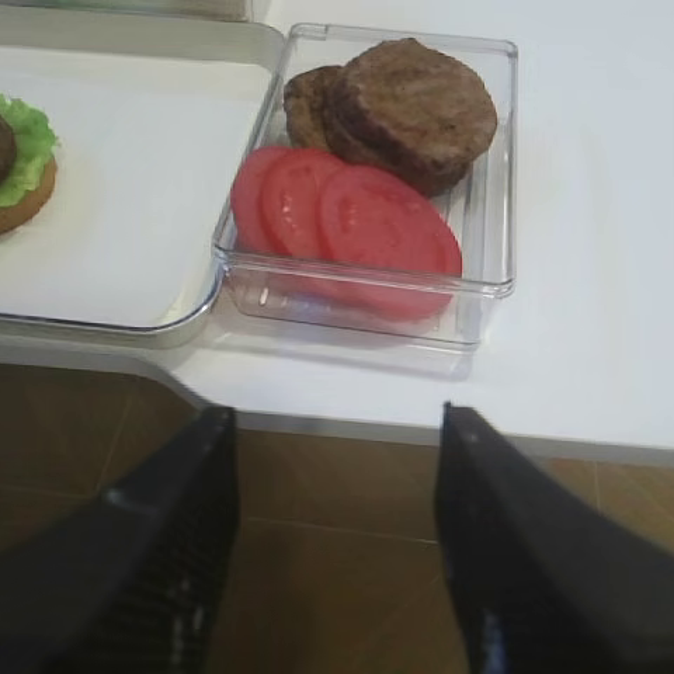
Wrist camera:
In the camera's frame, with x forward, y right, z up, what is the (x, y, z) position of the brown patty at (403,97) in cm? (37.2, 3.4, 11.8)
